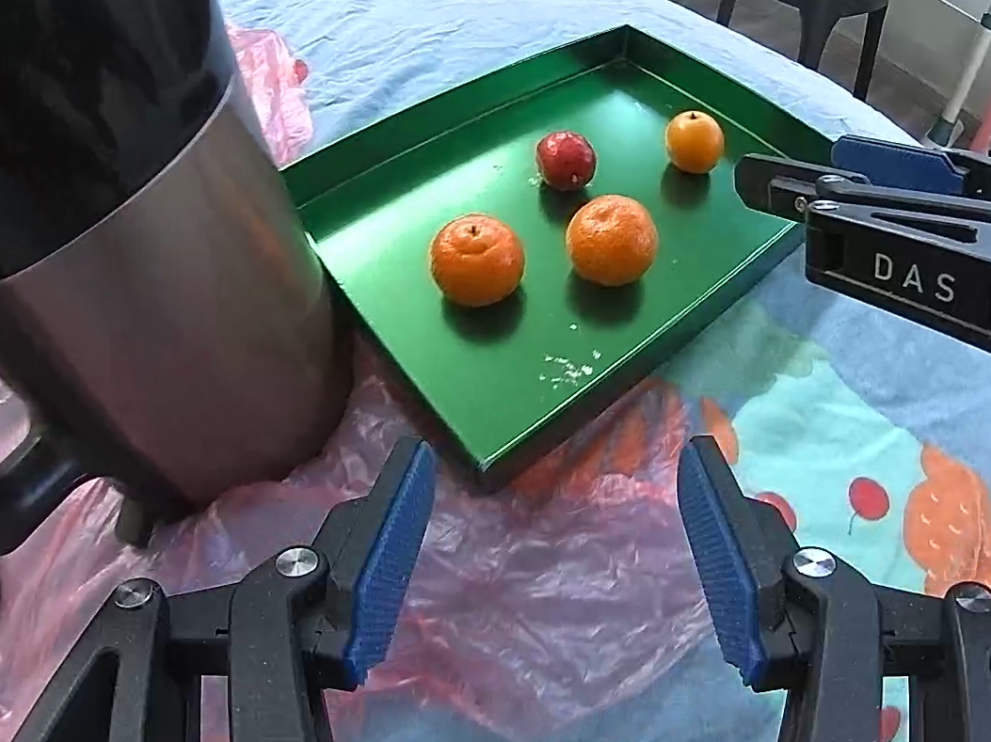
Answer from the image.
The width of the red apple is 34 mm.
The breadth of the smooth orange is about 37 mm.
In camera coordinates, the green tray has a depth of 243 mm.
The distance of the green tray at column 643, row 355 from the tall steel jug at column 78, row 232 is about 211 mm.
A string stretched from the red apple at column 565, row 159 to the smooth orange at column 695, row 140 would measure 81 mm.
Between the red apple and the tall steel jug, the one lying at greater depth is the red apple.
